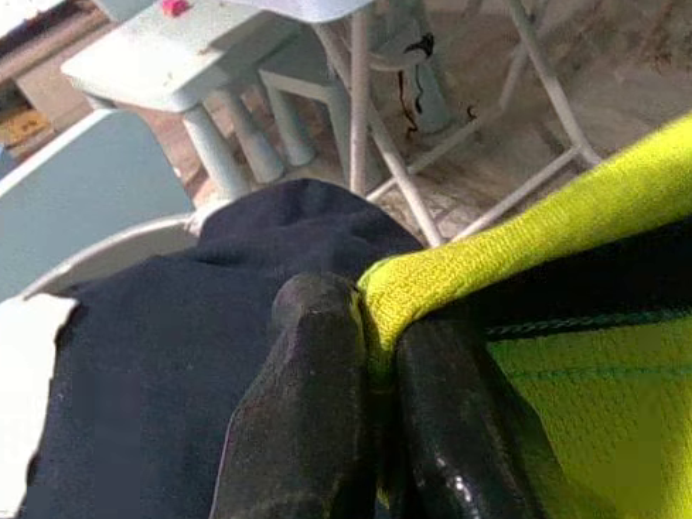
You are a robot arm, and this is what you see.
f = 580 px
If you measured straight from pixel (244, 458) to pixel (171, 226) with a ruler, what would you get? Reply in plain English. I'd say 43.2 cm.
i need the depth for pixel (60, 403)
Reply in plain English. Depth: 28.8 cm.
If you measured straight from pixel (60, 403) to pixel (583, 324) with a ruler, what would you get? Reply in plain English. Straight line: 27.6 cm.
Estimate depth: pixel (244, 458). Reply in plain English. Roughly 6.1 cm from the viewpoint.
From where this photo was taken, how far away is pixel (171, 226)? Reply in plain English. Somewhere near 46.8 cm.
what is distance of pixel (689, 316) to the camera
Reply in plain English. Somewhere near 9.0 cm.
